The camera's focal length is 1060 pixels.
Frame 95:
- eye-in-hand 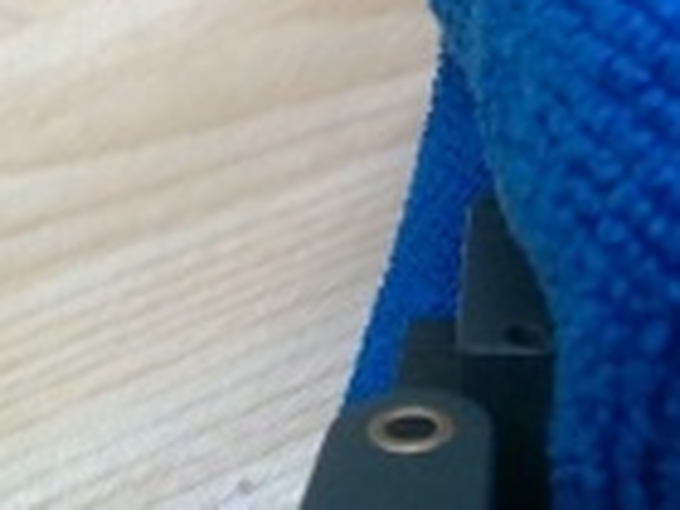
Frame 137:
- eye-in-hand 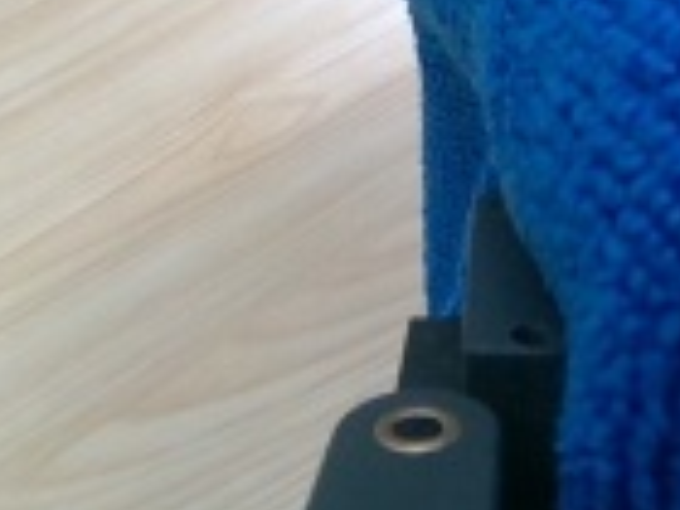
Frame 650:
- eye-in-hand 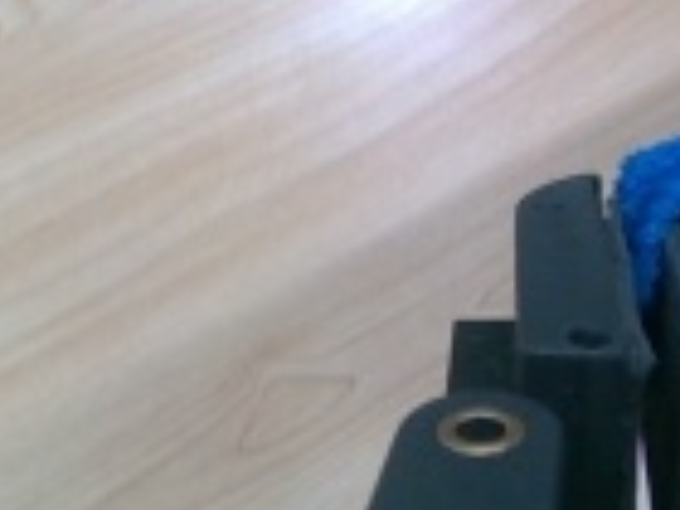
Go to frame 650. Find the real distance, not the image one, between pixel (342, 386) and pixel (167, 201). Approx. 7.7 centimeters
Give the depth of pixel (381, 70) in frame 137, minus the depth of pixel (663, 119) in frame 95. 22.1 centimeters
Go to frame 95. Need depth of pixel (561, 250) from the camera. Approx. 7.8 centimeters
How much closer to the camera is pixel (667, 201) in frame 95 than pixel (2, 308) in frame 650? 21.2 centimeters
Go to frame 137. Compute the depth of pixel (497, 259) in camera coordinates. Approx. 8.8 centimeters
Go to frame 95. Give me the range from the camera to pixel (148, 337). Approx. 14.2 centimeters
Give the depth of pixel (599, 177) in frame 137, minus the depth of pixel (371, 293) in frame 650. -20.0 centimeters
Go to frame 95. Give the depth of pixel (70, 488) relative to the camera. Approx. 13.5 centimeters
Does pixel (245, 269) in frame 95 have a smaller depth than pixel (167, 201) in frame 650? Yes
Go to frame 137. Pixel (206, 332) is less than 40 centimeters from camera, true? Yes
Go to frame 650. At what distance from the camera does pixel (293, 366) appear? Approx. 26.4 centimeters
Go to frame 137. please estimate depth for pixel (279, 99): Approx. 28.9 centimeters
